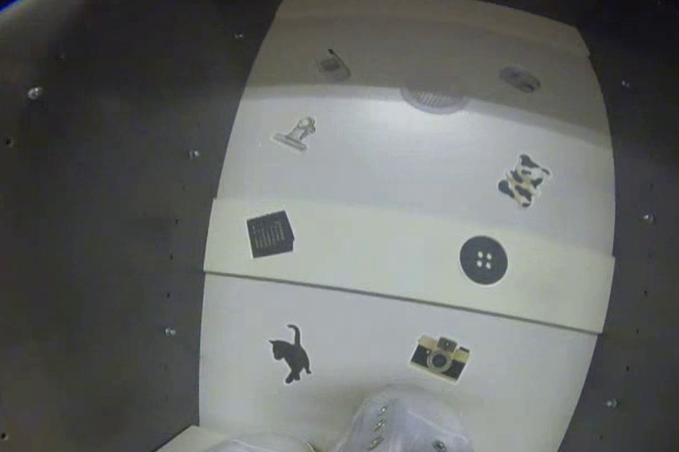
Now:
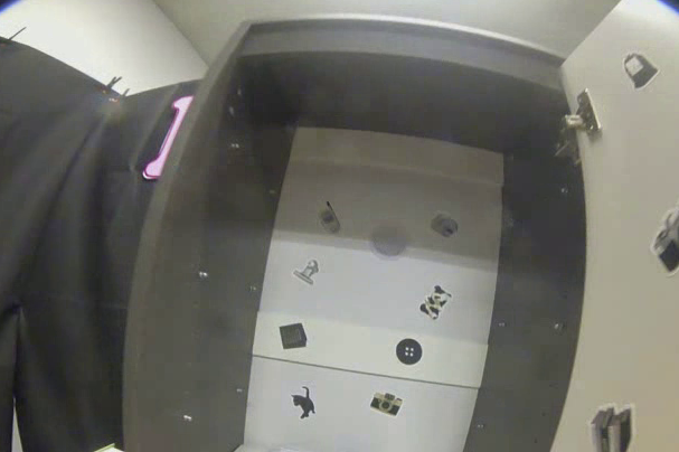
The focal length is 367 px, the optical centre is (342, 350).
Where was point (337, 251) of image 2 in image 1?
[347, 103]
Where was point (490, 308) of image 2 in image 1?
[611, 199]
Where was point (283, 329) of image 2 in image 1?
[254, 224]
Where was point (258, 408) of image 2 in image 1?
[216, 365]
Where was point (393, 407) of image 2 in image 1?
[452, 365]
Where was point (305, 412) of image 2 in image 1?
[294, 371]
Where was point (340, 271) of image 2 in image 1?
[354, 131]
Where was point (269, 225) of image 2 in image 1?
[237, 83]
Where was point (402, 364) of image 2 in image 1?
[470, 282]
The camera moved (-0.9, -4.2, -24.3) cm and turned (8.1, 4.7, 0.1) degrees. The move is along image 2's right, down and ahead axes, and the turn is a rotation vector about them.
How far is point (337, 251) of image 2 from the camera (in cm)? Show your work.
Match in image 1: (347, 103)
Lens distortion: too large to triangulate
Estimated depth ≈ 52.7 cm
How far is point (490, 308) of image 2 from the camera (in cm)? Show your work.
Match in image 1: (611, 199)
Lens distortion: too large to triangulate
Estimated depth ≈ 50.6 cm
